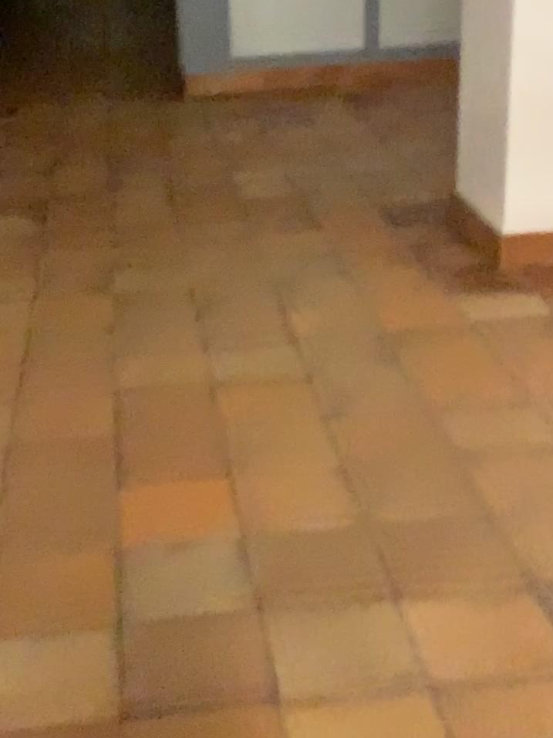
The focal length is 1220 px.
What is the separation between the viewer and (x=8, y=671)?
6.97 ft

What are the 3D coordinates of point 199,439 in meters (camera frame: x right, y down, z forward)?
(-0.18, 0.17, 2.91)

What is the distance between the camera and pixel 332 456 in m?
2.82

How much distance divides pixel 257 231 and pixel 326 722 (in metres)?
2.61

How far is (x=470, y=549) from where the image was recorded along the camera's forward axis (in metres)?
2.46

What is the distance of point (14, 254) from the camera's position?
13.8 ft

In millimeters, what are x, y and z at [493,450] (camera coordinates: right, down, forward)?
(498, 185, 2835)

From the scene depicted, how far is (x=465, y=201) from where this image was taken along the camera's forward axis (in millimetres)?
4140

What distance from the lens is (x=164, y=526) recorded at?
101 inches

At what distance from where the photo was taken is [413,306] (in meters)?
3.68

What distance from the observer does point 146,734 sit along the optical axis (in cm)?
198

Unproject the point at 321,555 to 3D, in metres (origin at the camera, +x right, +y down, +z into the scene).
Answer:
(0.09, 0.37, 2.45)

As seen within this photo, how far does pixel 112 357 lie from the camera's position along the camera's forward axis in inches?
132
